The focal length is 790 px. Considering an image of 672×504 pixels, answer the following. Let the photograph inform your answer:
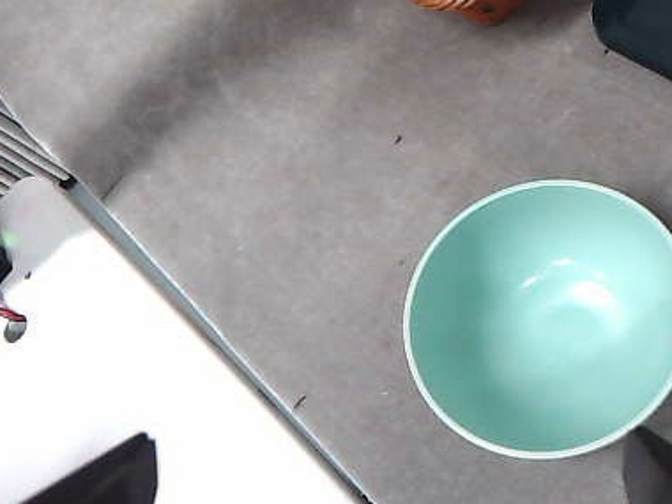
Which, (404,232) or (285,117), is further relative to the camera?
(285,117)

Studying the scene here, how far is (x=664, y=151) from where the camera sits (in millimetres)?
380

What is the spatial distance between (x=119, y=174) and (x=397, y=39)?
0.690 ft

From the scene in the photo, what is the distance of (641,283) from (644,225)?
0.032 metres

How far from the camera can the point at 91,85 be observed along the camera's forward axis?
1.992ft

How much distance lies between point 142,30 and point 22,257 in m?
0.186

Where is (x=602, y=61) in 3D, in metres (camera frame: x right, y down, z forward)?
(0.140, -0.101, 0.415)

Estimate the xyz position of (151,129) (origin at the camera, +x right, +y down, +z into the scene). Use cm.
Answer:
(-12.6, -8.3, 55.8)

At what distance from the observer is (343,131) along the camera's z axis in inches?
18.84

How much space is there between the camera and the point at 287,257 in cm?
46.2

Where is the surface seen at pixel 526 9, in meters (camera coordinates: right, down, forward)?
(0.108, -0.138, 0.451)

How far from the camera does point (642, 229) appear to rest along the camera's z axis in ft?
1.059

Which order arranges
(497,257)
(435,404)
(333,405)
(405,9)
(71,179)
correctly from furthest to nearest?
(71,179) → (405,9) → (333,405) → (497,257) → (435,404)

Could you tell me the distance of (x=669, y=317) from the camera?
317mm

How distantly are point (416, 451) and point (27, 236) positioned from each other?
33.6 cm

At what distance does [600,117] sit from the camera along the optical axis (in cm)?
40.3

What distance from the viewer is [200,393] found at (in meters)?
0.454

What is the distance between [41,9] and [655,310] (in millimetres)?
557

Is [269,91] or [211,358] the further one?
[269,91]

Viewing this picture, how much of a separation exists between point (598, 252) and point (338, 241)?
15.1cm

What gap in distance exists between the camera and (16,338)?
0.540 metres

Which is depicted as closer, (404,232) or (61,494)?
(61,494)

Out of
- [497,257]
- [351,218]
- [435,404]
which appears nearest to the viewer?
[435,404]
